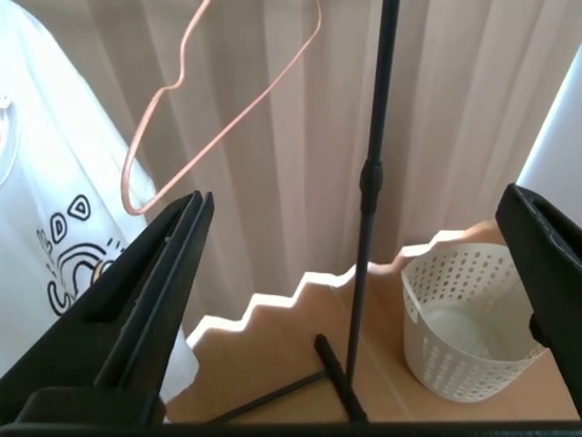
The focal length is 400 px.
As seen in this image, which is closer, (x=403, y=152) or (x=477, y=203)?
(x=403, y=152)

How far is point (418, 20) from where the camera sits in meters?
0.90

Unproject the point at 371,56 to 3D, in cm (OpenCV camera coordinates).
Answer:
(18.8, -37.9, 91.5)

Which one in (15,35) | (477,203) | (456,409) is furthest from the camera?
(477,203)

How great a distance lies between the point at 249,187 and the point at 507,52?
802mm

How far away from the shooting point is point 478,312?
1.28 m

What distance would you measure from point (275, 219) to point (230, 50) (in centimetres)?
49.0

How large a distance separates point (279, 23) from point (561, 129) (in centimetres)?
104.1

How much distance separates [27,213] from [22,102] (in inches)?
4.86

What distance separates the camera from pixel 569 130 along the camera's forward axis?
1.24 metres

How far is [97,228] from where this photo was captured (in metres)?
0.58

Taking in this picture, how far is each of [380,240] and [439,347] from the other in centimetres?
52.1

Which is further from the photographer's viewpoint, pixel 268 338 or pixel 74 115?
pixel 268 338

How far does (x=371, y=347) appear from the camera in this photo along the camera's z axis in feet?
4.18

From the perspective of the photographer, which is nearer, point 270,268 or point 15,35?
point 15,35

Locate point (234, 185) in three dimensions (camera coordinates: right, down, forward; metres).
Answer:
(-0.144, -0.087, 1.048)

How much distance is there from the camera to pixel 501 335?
118.4cm

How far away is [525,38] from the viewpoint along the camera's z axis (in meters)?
1.04

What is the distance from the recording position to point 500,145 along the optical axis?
1.30 metres

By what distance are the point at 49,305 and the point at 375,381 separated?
0.95m

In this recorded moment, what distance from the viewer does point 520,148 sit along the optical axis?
1351 mm

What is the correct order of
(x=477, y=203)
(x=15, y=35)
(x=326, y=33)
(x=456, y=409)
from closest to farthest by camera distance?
(x=15, y=35), (x=326, y=33), (x=456, y=409), (x=477, y=203)

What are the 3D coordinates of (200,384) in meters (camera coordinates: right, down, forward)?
(-0.271, 0.501, 1.226)
